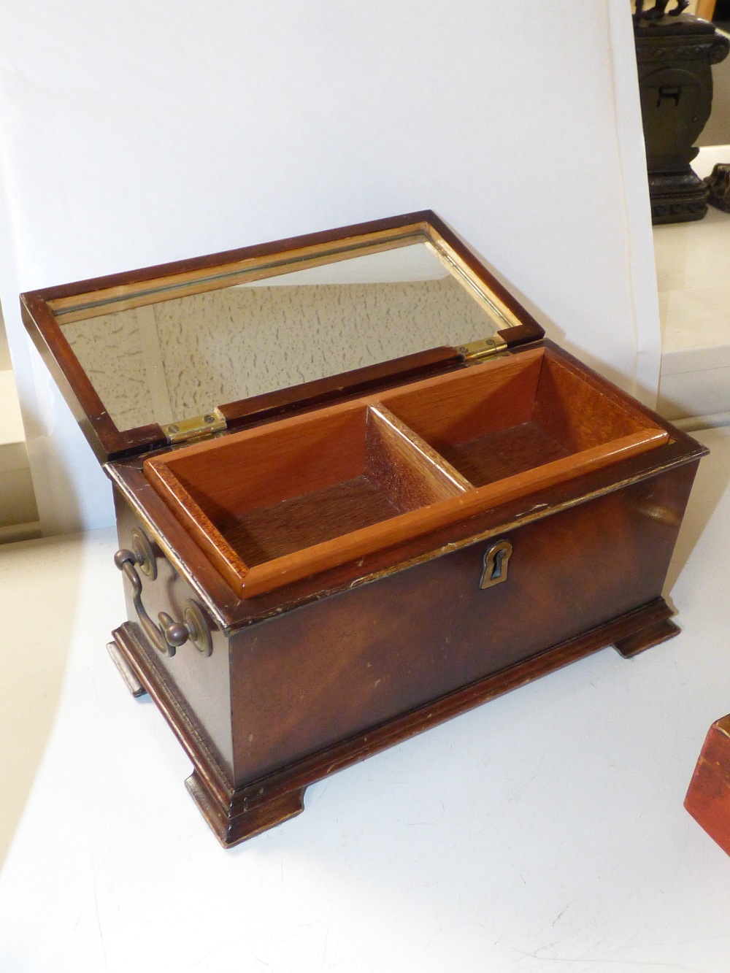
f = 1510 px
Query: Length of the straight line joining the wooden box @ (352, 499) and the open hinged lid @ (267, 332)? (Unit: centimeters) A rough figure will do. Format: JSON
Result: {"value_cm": 10}
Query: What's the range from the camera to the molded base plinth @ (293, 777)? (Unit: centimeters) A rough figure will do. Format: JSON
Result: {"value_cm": 63}
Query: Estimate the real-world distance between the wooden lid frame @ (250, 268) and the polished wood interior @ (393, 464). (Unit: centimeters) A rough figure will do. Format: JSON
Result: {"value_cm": 13}
